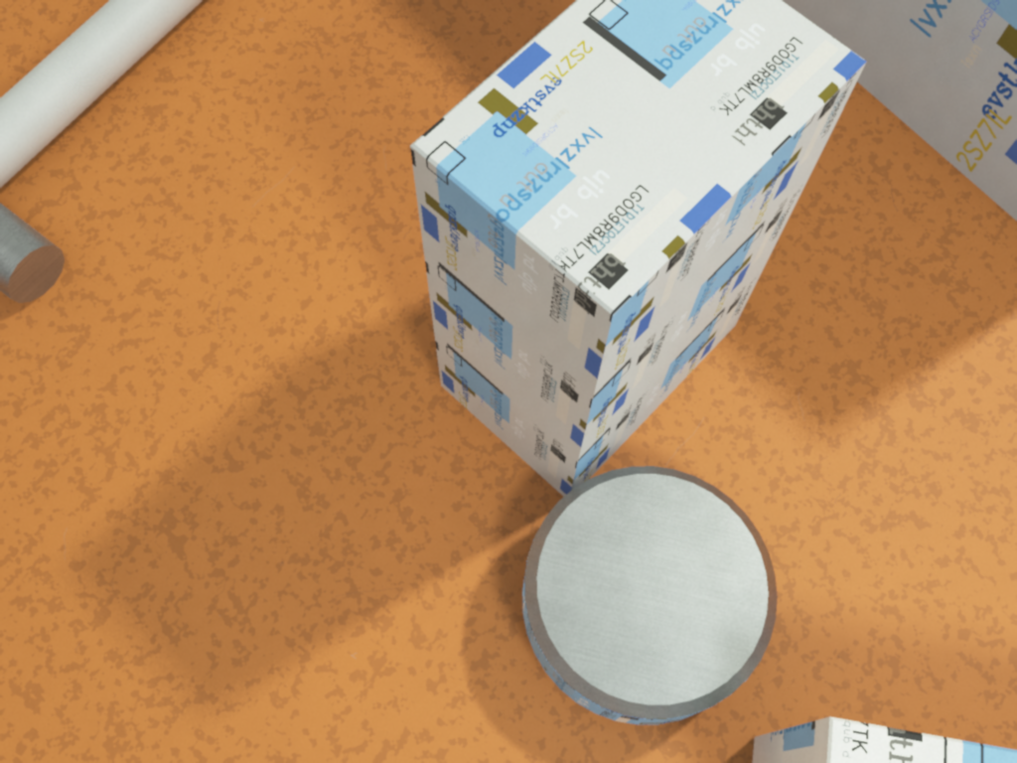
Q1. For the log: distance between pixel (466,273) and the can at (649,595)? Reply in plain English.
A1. A straight line from pixel (466,273) to the can at (649,595) would be 0.129m long.

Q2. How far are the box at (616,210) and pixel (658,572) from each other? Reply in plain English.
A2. The segment joining the box at (616,210) and pixel (658,572) has a length of 0.149m.

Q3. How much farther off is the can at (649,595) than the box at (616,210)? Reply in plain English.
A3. The difference in camera distance, the can at (649,595) minus the box at (616,210), is 0.100m.

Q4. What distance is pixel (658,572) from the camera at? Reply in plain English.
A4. In this image, the depth of pixel (658,572) is roughly 0.369m.

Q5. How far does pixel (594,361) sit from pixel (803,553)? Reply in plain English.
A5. The distance of pixel (803,553) from pixel (594,361) is about 0.163m.

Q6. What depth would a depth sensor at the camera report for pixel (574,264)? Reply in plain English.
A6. In this image, the depth of pixel (574,264) is roughly 0.261m.

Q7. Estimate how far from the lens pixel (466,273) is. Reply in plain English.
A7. Looking through the camera, pixel (466,273) is about 0.311m away.

